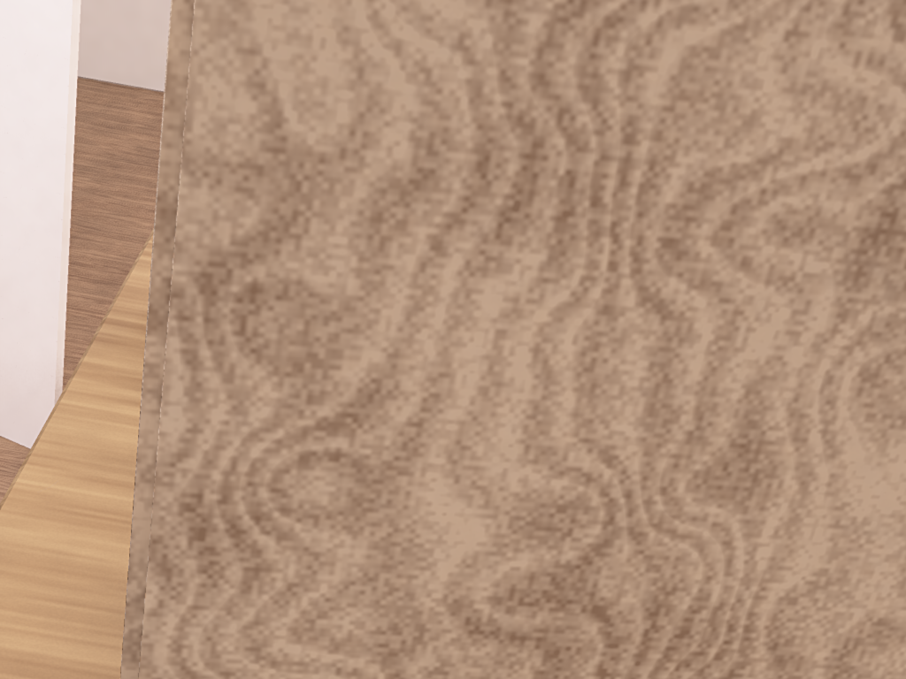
(1) Depth estimate for the point at x=725, y=103, please. In inches, please.
Solution: The camera is 10.7 in from the point at x=725, y=103.
(2) How far away does the point at x=623, y=27 sit from the point where this was shot (inches)?
Solution: About 10.3 in.
(3) What is the direct line distance between the point at x=226, y=26 and the point at x=116, y=670 (inches)?
Solution: About 10.9 in.
(4) How much more distant from the viewpoint is the point at x=116, y=670 than the point at x=226, y=26 (inches)?
Solution: 8.9 in, approximately.
(5) How far is the point at x=623, y=27 to the point at x=47, y=588 (inches)?
Solution: 12.5 in or so.
